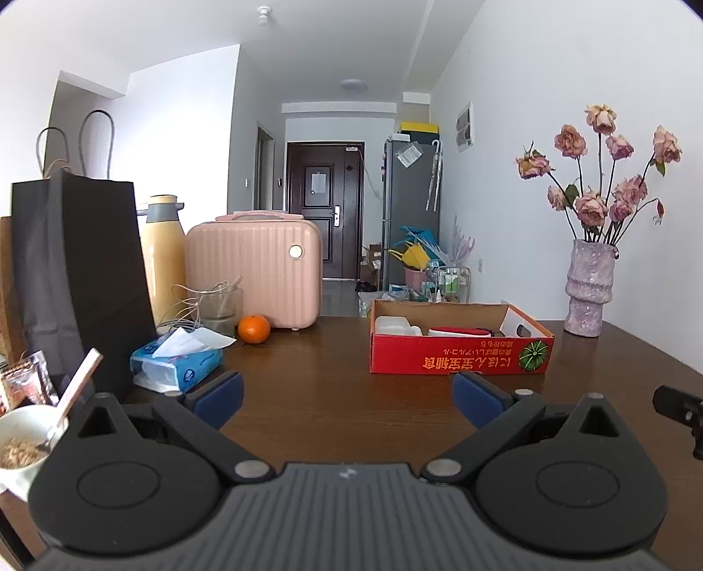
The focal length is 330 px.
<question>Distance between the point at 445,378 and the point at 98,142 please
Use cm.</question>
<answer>roughly 396.9 cm</answer>
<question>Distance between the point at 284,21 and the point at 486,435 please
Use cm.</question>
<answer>roughly 308.1 cm</answer>
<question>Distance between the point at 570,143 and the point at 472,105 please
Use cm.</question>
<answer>roughly 188.4 cm</answer>
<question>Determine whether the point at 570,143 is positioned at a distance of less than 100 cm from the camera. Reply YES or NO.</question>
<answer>YES</answer>
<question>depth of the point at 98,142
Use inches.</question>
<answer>About 99.5 in.</answer>
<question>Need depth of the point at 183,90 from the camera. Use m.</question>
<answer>About 2.434 m.</answer>
